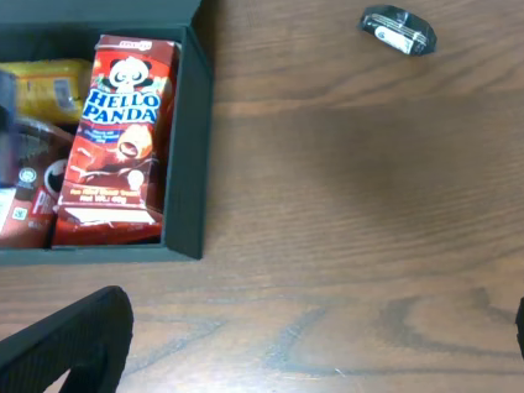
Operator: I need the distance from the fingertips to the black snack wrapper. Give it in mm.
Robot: Looks like 356 mm.
